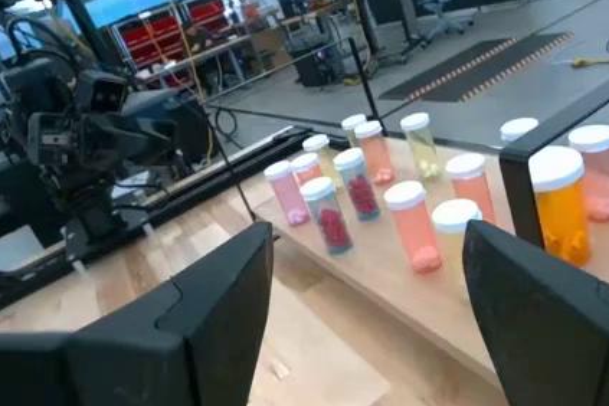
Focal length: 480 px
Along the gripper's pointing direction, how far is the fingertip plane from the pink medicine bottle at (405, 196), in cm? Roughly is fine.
17 centimetres
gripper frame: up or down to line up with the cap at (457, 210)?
down
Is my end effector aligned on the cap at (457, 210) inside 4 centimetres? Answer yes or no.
no
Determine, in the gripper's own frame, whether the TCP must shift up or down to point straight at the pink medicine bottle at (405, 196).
down
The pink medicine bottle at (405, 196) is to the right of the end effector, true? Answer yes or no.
yes
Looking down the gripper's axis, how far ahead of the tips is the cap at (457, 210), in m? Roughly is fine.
0.13 metres
